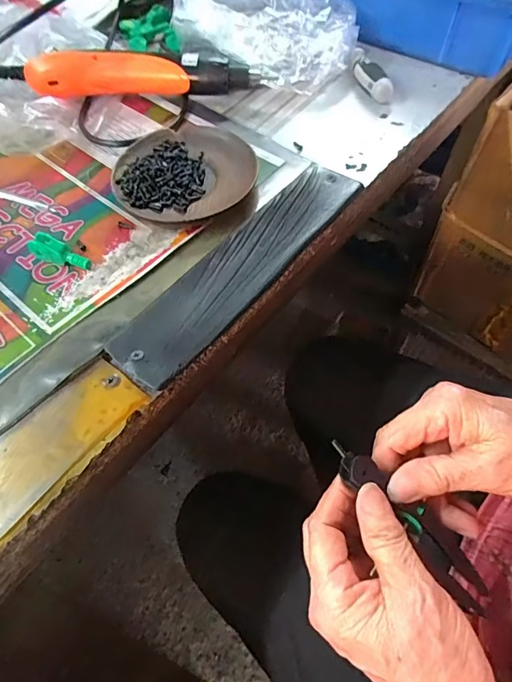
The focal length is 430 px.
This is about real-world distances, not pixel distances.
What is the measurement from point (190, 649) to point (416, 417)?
2.294 ft

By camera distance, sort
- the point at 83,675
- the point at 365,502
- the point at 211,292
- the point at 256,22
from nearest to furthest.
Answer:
the point at 365,502, the point at 211,292, the point at 256,22, the point at 83,675

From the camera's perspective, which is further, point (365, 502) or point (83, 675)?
point (83, 675)

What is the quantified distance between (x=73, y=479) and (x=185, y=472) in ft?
2.226

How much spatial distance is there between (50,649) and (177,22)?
90.2 cm

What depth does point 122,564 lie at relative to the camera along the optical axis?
787mm

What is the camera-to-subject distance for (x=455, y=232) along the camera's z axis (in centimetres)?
61.4

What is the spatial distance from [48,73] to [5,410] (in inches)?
13.35

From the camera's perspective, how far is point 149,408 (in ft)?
0.848

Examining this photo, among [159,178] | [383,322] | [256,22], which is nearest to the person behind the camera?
[159,178]

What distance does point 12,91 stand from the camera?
0.436 m

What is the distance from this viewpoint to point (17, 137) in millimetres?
347

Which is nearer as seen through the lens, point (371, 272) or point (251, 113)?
point (251, 113)

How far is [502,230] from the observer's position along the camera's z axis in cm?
56.1

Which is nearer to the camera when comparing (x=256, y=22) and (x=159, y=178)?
(x=159, y=178)

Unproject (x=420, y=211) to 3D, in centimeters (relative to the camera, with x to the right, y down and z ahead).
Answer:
(41.9, -33.0, 108.8)

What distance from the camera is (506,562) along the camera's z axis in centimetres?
28.9

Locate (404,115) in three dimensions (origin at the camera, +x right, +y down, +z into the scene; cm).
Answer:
(14.1, -21.3, 40.3)

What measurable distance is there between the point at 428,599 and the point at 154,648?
2.264 ft

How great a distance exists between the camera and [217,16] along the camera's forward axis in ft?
1.401

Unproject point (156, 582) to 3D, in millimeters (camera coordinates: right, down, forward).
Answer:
(-181, 442, 776)

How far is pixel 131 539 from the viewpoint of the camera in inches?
31.98

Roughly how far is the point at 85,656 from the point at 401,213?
1124mm
